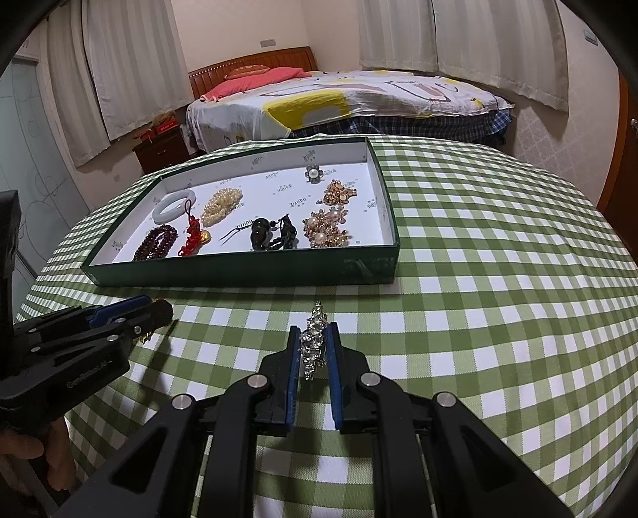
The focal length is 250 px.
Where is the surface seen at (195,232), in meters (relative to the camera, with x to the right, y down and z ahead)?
(-0.120, -0.027, 0.220)

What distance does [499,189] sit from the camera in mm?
240

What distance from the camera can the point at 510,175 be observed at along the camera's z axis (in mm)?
268

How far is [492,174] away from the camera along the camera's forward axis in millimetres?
270

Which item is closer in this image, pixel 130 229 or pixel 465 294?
pixel 465 294

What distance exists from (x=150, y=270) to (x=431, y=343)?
8.43 inches

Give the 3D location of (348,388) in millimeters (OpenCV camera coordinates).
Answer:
(10, 41, 71)

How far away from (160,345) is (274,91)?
36.27 inches

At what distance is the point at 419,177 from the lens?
0.268 meters

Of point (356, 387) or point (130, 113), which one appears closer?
point (356, 387)

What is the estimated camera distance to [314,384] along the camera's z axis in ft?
0.395

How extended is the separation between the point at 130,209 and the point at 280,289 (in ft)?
0.912

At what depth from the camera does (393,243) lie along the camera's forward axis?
0.149 meters

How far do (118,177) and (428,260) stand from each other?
2.758m

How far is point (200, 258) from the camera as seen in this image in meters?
0.154

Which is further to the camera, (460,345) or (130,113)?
(130,113)

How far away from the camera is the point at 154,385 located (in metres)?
0.124

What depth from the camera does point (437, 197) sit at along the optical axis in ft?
0.764

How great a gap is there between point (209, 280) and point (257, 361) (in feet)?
0.252

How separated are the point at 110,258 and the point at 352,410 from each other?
0.331 meters

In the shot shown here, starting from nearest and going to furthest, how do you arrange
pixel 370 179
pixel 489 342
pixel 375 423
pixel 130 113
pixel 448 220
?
pixel 375 423 → pixel 489 342 → pixel 448 220 → pixel 370 179 → pixel 130 113

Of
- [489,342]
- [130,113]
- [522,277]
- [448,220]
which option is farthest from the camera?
[130,113]

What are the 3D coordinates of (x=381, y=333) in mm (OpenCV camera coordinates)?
(37, 44, 138)
